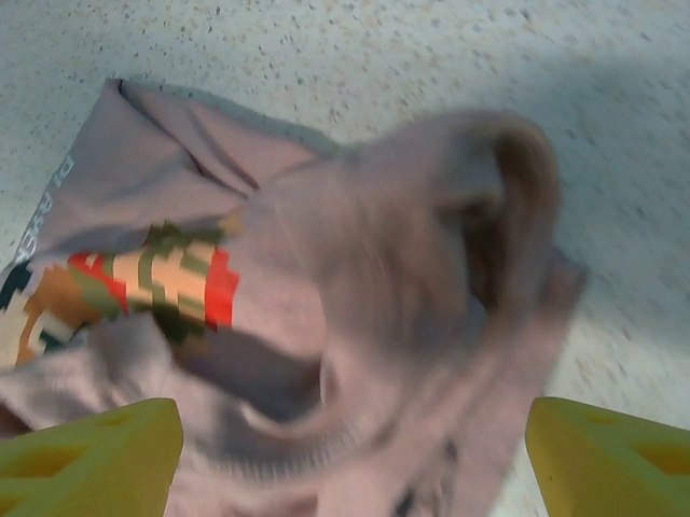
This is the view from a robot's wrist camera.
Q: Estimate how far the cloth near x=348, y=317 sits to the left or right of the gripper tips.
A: 1mm left.
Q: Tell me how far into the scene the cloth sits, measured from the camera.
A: 138mm.
